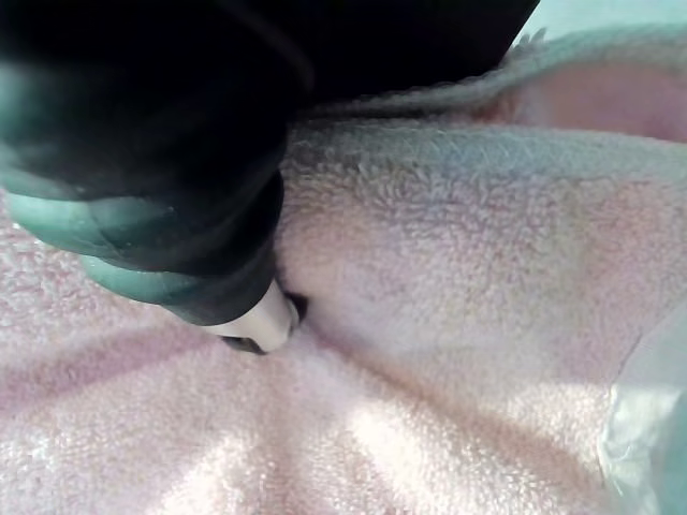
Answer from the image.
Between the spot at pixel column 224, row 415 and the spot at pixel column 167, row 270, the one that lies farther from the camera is the spot at pixel column 224, row 415.
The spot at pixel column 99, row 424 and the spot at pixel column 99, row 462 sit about 1.1 cm from each other.
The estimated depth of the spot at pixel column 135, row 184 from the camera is 4.6 cm.
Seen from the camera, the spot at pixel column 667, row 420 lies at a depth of 11.3 cm.
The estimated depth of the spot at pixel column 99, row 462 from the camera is 9.7 cm.
